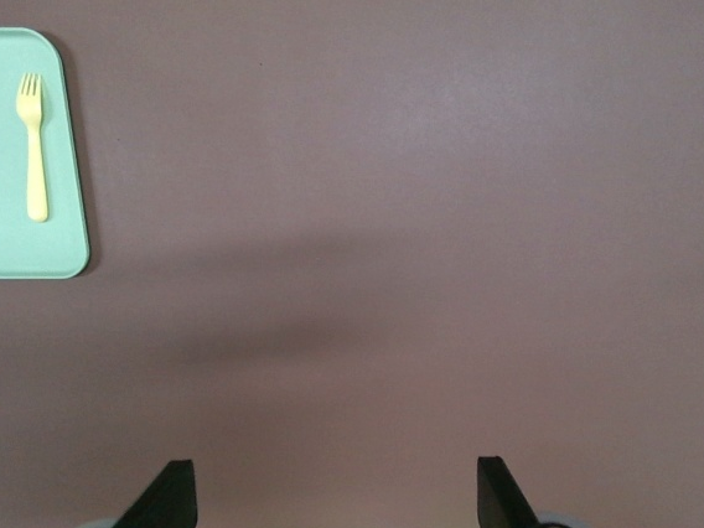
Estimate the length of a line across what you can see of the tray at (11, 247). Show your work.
True size: about 26.6 cm
Edges: (29, 30), (29, 277)
Apparent size = 277 - 30 = 247 px
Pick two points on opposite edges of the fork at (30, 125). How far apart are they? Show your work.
True size: about 15.6 cm
Edges: (28, 73), (35, 220)
Apparent size = sqrt((35 - 28)^2 + (220 - 73)^2) = 147 px
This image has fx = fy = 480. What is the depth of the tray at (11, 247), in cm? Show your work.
Distance from the camera = focal length * true size / apparent size = 480 * 26.6 / 247 = 51.7 cm
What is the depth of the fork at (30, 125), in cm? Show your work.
Distance from the camera = focal length * true size / apparent size = 480 * 15.6 / 147 = 50.9 cm
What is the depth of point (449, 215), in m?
0.519
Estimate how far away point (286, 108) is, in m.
0.499
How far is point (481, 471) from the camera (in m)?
0.142
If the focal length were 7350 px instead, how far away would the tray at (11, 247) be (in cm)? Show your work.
Distance from the camera = focal length * true size / apparent size = 7350 * 26.6 / 247 = 791.5 cm
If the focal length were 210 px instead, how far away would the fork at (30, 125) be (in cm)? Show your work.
Distance from the camera = focal length * true size / apparent size = 210 * 15.6 / 147 = 22.3 cm
